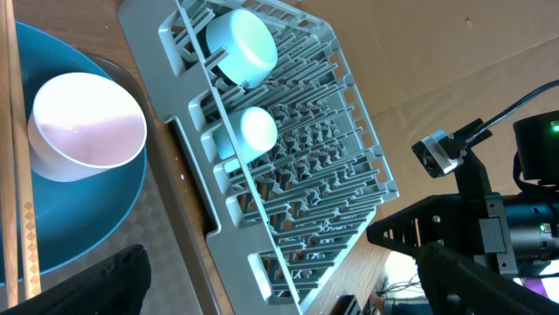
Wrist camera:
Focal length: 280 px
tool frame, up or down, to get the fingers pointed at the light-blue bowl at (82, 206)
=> down
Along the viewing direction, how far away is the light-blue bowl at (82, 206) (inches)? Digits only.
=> 10.0
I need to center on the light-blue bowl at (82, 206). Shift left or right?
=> left
